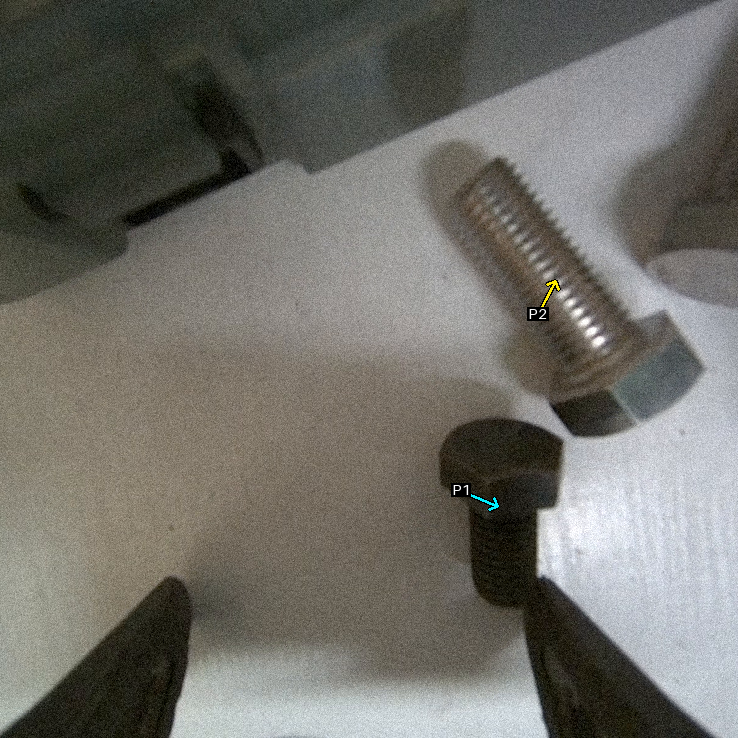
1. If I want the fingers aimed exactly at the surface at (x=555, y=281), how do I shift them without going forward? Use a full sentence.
Aiming the tool tip at the surface at (x=555, y=281) without moving forward requires 3.6 cm right and 6.7 cm up.
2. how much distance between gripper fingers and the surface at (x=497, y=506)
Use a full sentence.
The surface at (x=497, y=506) is located 4.2 cm from the end effector's fingertips.
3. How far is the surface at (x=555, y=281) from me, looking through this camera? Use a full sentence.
From where the picture was taken, the surface at (x=555, y=281) is about 7.6 cm away.
